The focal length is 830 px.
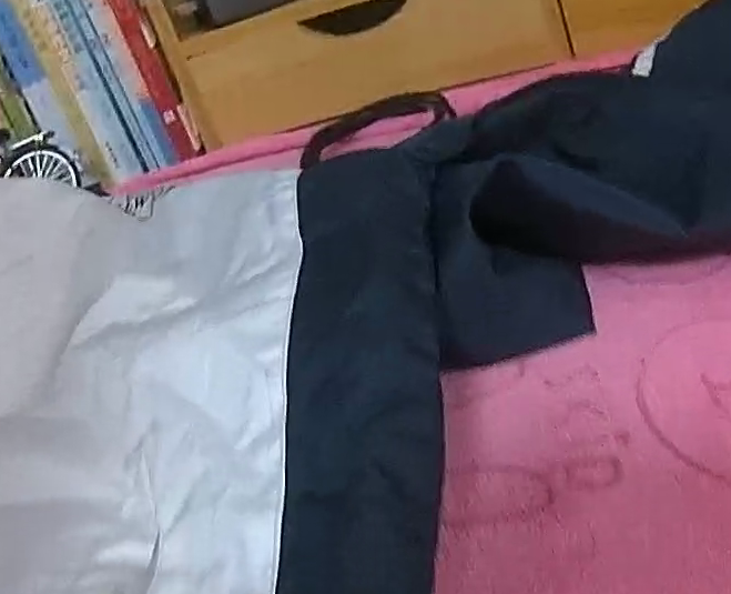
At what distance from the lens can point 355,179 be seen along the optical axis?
0.275 meters

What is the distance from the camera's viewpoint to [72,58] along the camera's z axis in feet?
1.908

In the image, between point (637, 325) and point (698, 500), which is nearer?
point (698, 500)

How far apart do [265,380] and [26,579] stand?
89 mm

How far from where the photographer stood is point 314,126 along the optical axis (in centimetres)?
53.8

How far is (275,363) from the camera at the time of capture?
22.8cm

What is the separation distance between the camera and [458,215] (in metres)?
0.256

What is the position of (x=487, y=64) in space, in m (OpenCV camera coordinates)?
(0.079, -0.151, 0.521)

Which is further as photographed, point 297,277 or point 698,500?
point 297,277

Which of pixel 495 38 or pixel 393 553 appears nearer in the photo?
pixel 393 553

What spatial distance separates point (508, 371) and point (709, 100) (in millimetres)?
147

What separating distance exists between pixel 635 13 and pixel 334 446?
1.349ft

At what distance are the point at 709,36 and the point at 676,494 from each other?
0.964 feet

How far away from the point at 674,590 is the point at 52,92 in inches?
22.68

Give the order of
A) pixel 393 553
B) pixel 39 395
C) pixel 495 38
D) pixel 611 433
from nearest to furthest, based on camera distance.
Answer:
pixel 393 553 < pixel 611 433 < pixel 39 395 < pixel 495 38

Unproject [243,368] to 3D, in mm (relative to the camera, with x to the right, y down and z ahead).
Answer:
(-34, 20, 233)

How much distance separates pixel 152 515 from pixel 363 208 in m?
0.114

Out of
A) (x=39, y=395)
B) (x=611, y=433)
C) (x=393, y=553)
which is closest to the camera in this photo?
(x=393, y=553)

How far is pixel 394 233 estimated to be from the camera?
0.816 feet

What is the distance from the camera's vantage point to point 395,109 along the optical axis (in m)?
0.500

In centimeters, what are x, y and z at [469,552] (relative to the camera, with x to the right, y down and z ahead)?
(2.6, 6.1, 19.3)

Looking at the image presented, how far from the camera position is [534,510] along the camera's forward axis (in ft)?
0.653

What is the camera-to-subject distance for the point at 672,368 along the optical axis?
23.2 cm
